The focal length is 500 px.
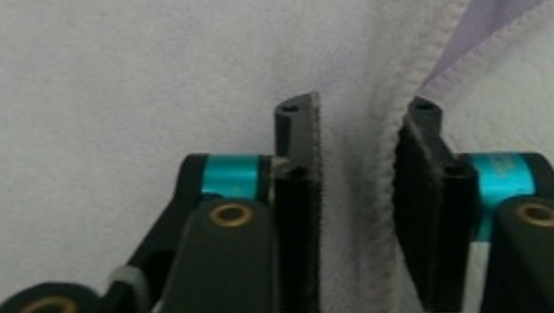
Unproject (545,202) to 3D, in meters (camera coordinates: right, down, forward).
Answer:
(0.036, 0.006, 0.065)

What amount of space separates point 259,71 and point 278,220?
51mm

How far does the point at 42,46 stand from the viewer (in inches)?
5.58

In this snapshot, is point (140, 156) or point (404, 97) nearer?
point (404, 97)

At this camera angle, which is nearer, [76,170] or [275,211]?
[275,211]

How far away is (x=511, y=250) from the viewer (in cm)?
6.0

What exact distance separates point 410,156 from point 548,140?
0.155 ft

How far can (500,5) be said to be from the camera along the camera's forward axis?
0.107 m

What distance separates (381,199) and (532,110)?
5.0cm

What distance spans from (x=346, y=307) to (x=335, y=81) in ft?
0.154

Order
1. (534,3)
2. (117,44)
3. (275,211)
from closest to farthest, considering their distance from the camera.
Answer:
(275,211), (534,3), (117,44)

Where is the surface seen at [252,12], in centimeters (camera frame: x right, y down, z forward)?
(-0.6, -3.7, 12.7)

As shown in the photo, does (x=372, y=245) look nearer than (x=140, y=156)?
Yes

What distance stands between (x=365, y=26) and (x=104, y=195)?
7.3 centimetres

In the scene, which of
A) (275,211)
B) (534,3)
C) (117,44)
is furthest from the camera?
(117,44)

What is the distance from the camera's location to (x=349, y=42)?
0.370 feet

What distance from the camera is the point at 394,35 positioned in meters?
0.105

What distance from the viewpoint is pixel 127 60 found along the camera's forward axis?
0.135 metres

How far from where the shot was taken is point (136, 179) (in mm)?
120

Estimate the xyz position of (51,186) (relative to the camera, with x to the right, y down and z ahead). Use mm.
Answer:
(-54, 7, 123)

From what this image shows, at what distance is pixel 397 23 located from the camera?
10.9 centimetres

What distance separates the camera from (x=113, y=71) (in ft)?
0.440
